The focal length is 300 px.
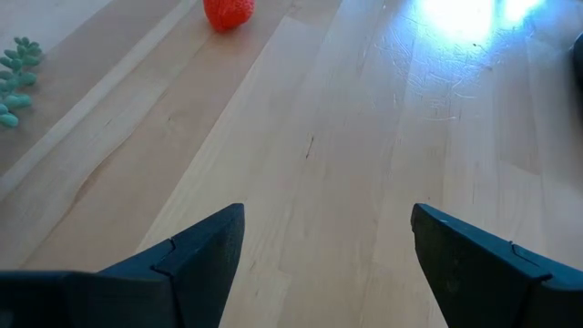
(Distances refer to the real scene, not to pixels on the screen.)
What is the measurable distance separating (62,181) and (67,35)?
0.433ft

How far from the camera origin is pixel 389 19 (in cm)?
34.7

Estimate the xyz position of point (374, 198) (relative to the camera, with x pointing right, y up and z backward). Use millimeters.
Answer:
(61, -24, -225)

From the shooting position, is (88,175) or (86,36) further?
(86,36)

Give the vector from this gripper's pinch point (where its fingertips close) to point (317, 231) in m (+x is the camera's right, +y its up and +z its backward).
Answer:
(0.006, -0.025, -0.091)

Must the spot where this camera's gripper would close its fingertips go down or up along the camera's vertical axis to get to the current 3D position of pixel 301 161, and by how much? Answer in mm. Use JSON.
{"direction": "up", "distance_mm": 23}

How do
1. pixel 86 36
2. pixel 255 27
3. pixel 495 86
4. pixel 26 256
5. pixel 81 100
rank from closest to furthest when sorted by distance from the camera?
pixel 26 256
pixel 81 100
pixel 86 36
pixel 255 27
pixel 495 86

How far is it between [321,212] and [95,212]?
142 mm

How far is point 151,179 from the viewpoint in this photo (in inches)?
7.59

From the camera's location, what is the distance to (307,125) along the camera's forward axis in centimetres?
24.4

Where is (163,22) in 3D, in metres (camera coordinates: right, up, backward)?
(-0.118, 0.131, -0.265)

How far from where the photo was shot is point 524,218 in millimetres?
247

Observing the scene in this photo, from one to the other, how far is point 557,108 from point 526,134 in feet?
0.237

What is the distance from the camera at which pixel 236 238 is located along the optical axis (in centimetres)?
9.8

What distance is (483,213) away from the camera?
241 millimetres

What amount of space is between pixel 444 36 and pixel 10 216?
16.93 inches

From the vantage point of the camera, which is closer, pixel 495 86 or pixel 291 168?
pixel 291 168

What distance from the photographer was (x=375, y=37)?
12.74 inches

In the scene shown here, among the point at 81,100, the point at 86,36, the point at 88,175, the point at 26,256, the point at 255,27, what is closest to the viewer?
the point at 26,256

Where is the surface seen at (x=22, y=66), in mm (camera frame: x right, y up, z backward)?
(-192, 71, -207)

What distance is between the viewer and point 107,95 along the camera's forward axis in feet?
0.708

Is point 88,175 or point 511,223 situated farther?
point 511,223

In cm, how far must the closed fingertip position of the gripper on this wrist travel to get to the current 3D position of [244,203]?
10.0

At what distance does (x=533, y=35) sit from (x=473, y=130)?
23.5 centimetres

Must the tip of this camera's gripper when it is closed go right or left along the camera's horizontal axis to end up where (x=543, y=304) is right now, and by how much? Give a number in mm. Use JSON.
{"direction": "right", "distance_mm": 33}

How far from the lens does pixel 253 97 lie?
245 millimetres

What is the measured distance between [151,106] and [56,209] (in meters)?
0.091
